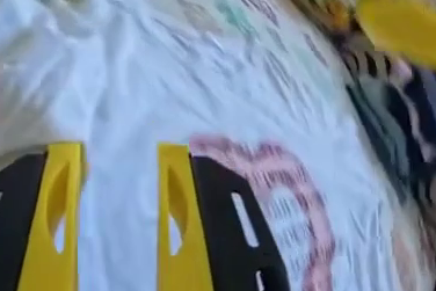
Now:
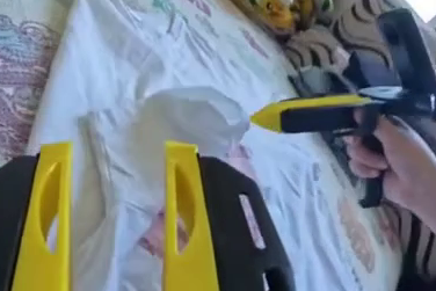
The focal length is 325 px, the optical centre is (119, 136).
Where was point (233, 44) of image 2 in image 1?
[302, 60]
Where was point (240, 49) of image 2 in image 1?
[307, 64]
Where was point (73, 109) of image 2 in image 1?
hidden
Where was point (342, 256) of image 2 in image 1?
out of view
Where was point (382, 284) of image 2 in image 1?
out of view
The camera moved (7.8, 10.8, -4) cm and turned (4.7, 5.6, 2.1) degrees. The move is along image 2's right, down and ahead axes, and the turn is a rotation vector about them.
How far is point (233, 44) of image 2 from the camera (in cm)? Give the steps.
In image 1: (302, 60)
Lens distortion: too large to triangulate
Estimated depth ≈ 90.1 cm
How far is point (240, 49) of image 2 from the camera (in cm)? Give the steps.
In image 1: (307, 64)
Lens distortion: too large to triangulate
Estimated depth ≈ 91.0 cm
